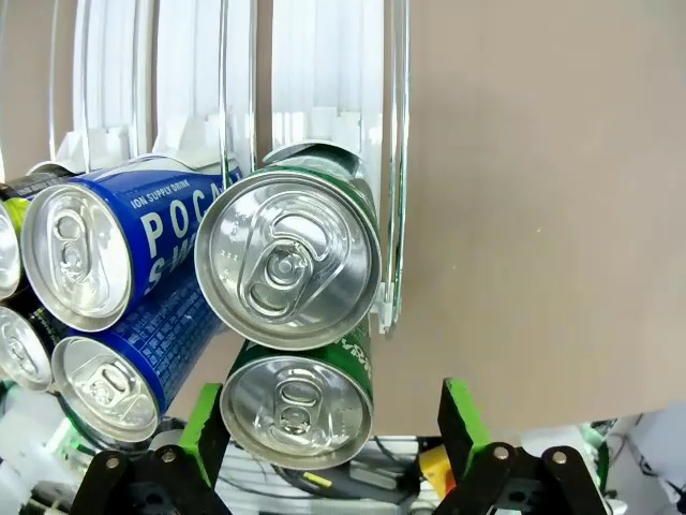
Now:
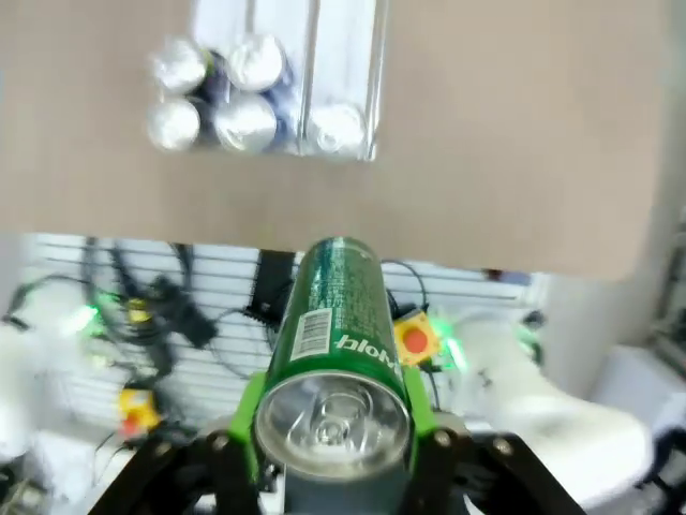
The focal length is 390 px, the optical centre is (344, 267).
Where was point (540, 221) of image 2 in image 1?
[648, 356]
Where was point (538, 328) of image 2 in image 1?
[610, 428]
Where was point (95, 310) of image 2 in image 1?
[75, 422]
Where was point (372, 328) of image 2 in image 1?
moved
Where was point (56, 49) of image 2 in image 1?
out of view
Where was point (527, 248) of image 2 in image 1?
[624, 392]
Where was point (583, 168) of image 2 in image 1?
out of view
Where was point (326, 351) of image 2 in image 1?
moved
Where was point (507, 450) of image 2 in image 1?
on the gripper
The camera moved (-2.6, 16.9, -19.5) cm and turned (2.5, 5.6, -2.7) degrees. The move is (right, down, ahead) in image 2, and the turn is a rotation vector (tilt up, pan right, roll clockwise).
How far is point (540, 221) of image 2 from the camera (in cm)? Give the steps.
Same point in image 1: (648, 356)
Lens distortion: too large to triangulate
Estimated depth ≈ 48.8 cm
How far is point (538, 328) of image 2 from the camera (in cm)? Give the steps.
Same point in image 1: (610, 428)
Lens distortion: too large to triangulate
Estimated depth ≈ 68.7 cm
